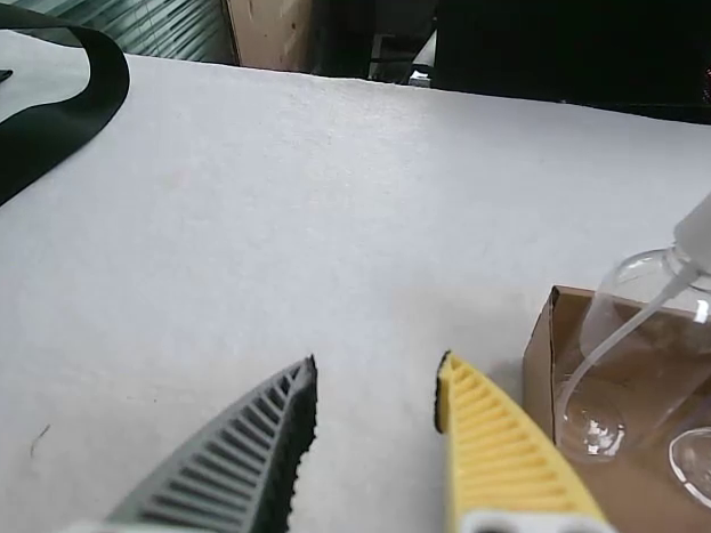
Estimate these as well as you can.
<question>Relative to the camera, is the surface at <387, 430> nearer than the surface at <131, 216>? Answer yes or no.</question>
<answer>Yes.</answer>
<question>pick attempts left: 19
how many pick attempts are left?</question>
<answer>there are 19 pick attempts left.</answer>
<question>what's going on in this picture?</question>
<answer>a gripper with one gray and one yellow finger is open over a white surface, with a clear bottle in a cardboard box on the right and a black strap at the top left.</answer>
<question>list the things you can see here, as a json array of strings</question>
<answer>["gray gripper finger", "yellow gripper finger", "clear bottle with a thin tube inside", "cardboard box", "black strap", "white surface"]</answer>
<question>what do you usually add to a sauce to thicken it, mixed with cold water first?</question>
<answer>cornstarch</answer>
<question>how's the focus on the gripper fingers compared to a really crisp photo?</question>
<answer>the image is a bit soft, and the fingers get blurrier toward the bottom edge.</answer>
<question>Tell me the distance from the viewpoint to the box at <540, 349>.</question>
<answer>About 23.0 cm.</answer>
